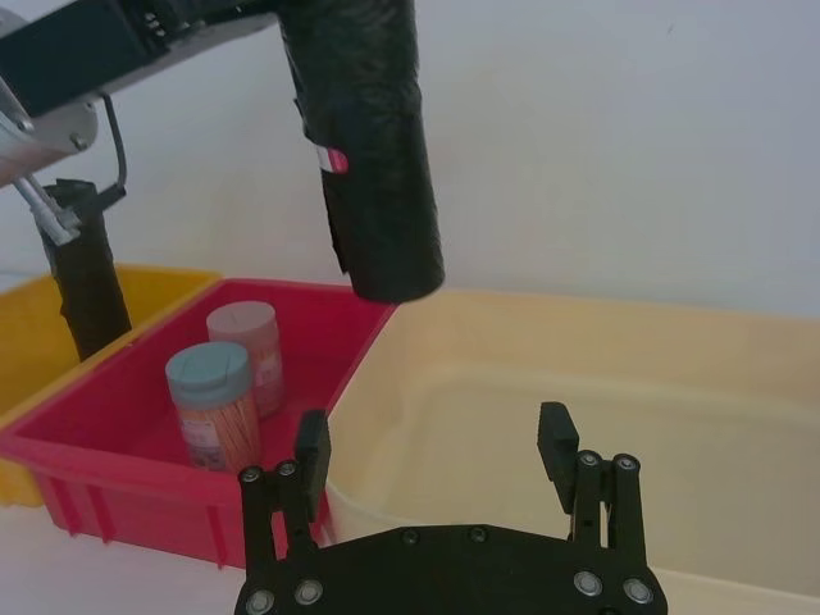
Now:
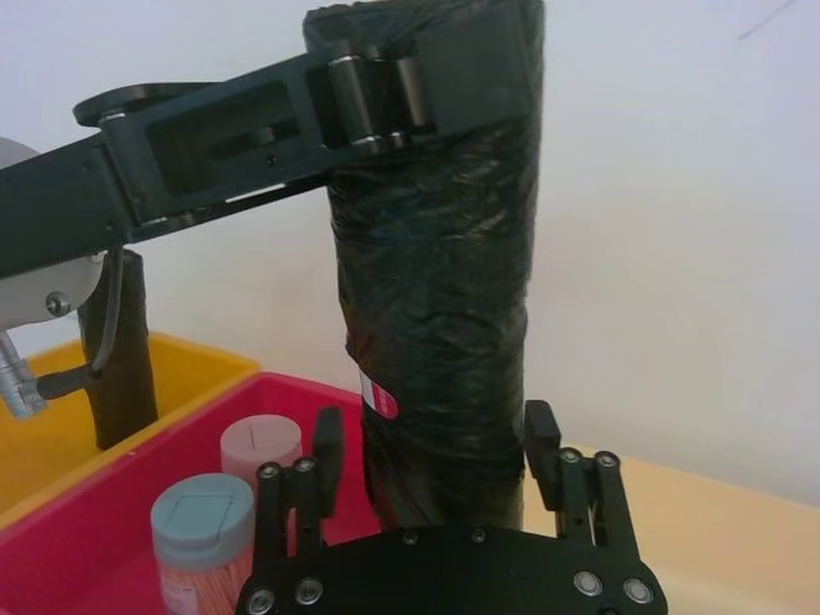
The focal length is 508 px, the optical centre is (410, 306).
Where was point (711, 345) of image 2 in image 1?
[600, 203]
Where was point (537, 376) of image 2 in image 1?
[465, 252]
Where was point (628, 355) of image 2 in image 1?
[536, 222]
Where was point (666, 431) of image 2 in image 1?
[573, 281]
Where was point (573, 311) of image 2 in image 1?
[488, 191]
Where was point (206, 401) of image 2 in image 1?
[182, 304]
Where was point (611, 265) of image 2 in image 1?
[515, 146]
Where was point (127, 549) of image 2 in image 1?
[140, 425]
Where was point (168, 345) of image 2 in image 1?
[130, 270]
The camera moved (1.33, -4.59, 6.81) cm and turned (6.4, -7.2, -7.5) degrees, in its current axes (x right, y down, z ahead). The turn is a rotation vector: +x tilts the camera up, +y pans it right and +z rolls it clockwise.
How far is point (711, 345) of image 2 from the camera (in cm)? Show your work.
Match in image 1: (600, 203)
Lens distortion: small
Corrected for the turn = (600, 203) rotated by (-6.4, 7.2, 7.5) degrees = (682, 288)
Shift in y = 288 - 345 = -57 px
Pixels from centre = 288 - 306 = -18 px
Depth = (focal length * move down - pixels from centre * move ahead) / shift = (508 * (-4.59) - (-18) * 6.81) / (-57) = (-2331.72 - (-122.58)) / (-57) = -2209.14 / (-57) = 38.8 cm
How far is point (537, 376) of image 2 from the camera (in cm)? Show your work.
Match in image 1: (465, 252)
Lens distortion: small
Corrected for the turn = (465, 252) rotated by (-6.4, 7.2, 7.5) degrees = (533, 320)
Shift in y = 320 - 376 = -56 px
Pixels from centre = 320 - 306 = 14 px
Depth = (focal length * move down - pixels from centre * move ahead) / shift = (508 * (-4.59) - 14 * 6.81) / (-56) = (-2331.72 - 95.34) / (-56) = -2427.06 / (-56) = 43.3 cm
